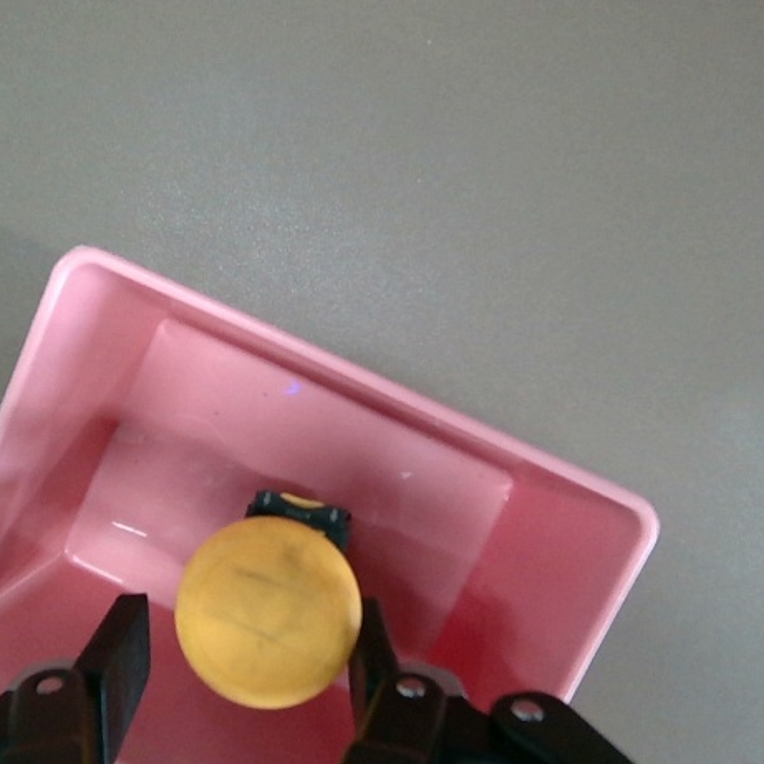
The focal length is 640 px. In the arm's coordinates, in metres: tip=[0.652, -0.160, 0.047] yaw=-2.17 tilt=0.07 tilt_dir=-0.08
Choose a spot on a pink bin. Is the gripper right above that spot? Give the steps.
Pink bin: pixel (33, 423)
Spot straight below the gripper: (252, 633)
Error right in the image ≈ -0.050 m
Error up in the image ≈ 0.055 m
Image right, in the arm's axes = (cos(yaw), sin(yaw)) = (cos(-2.17), sin(-2.17)) = (-0.564, -0.826)
Image up, in the arm's axes = (-sin(yaw), cos(yaw)) = (0.826, -0.564)
Move = error right · image right + error up · image up = -0.050 · (-0.564, -0.826) + 0.055 · (0.826, -0.564) = (0.074, 0.010) m
New position = tip + move = (0.652, -0.160) + (0.074, 0.010) = (0.726, -0.150) m
Distance to move = √(0.074² + 0.010²) = 0.075 m
Lined up (within 0.02 m)? 0.075 ≥ 0.02, so no
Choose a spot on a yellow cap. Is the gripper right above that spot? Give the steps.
Yellow cap: pixel (265, 615)
Spot straight below the gripper: (252, 633)
Error right in the image ≈ 0.006 m
Error up in the image ≈ 0.014 m
Image right, in the arm's axes = (cos(yaw), sin(yaw)) = (cos(-2.17), sin(-2.17)) = (-0.564, -0.826)
Image up, in the arm's axes = (-sin(yaw), cos(yaw)) = (0.826, -0.564)
Move = error right · image right + error up · image up = 0.006 · (-0.564, -0.826) + 0.014 · (0.826, -0.564) = (0.008, -0.013) m
New position = tip + move = (0.652, -0.160) + (0.008, -0.013) = (0.660, -0.173) m
Distance to move = √(0.008² + (-0.013)²) = 0.015 m
Lined up (within 0.02 m)? 0.015 < 0.02, so yes
